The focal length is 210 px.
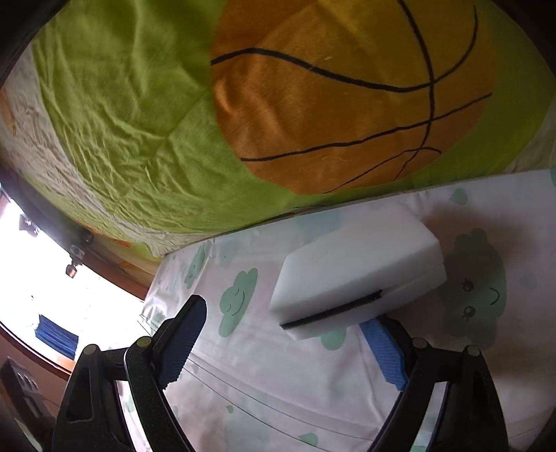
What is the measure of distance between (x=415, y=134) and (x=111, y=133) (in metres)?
0.186

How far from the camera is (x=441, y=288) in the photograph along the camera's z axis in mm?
90

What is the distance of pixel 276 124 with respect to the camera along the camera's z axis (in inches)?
3.54

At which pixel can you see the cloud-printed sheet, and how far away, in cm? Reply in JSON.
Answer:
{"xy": [278, 382], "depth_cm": 11.7}

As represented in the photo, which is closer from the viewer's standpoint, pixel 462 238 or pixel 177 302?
pixel 462 238

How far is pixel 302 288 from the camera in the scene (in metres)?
0.095

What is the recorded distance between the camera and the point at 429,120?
0.073 m

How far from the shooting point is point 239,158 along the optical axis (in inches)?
4.47

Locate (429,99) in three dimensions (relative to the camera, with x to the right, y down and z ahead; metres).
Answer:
(0.066, -0.062, 0.062)

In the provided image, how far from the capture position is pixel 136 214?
0.207m

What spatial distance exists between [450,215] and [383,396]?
113 millimetres

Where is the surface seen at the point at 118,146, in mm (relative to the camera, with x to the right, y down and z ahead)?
(-116, -66, 110)

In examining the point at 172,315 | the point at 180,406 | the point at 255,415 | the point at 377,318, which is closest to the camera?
the point at 377,318

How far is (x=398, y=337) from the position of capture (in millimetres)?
70

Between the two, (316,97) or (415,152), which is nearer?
(316,97)

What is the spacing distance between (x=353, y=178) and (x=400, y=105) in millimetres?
59

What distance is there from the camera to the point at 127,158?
0.120 meters

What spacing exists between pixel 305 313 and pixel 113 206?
25.5 cm
